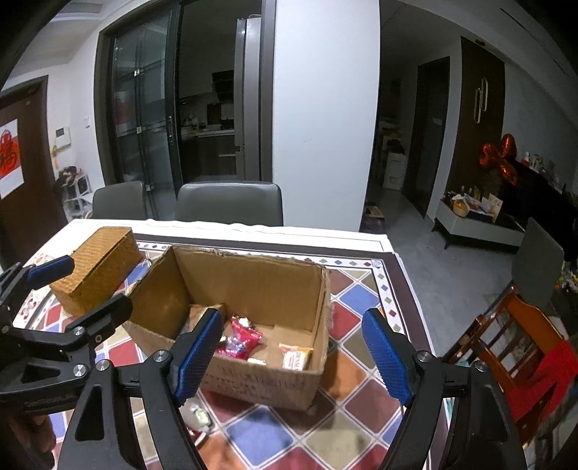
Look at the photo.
Q1. Does the photo show a pink packet?
A1. yep

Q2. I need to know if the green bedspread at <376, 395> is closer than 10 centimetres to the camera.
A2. I can't answer that: there isn't a green bedspread in the photo.

Q3. Tell me: point <323, 404> or point <358, 111>, which is nearer the camera? Reply in plain English.
A3. Measured from the camera, the closer of point <323, 404> and point <358, 111> is point <323, 404>.

Q4. Using depth, how far is point <477, 312> from the beige packet at <297, 358>? In centimeters, please. Roughly is fine. Reply in plain English.
A4. As the crow flies, point <477, 312> to the beige packet at <297, 358> is 173 centimetres.

